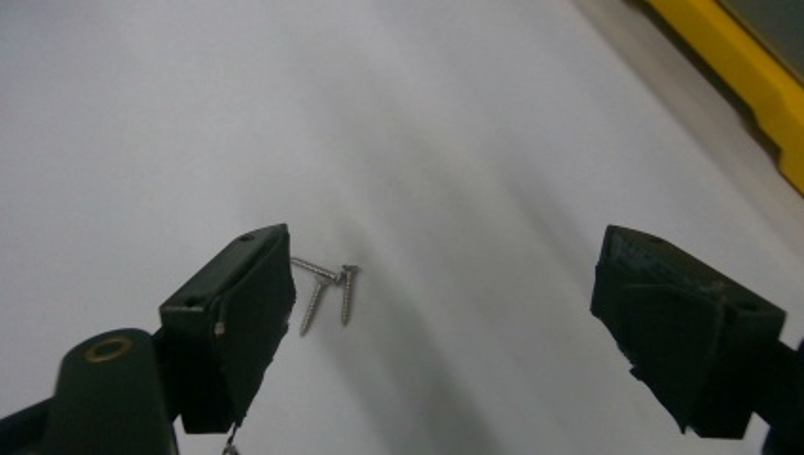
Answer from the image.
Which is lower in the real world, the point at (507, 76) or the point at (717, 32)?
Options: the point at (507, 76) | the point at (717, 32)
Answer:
the point at (507, 76)
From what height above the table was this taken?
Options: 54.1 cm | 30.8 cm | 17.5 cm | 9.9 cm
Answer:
17.5 cm
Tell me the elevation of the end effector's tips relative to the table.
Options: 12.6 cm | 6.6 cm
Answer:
6.6 cm
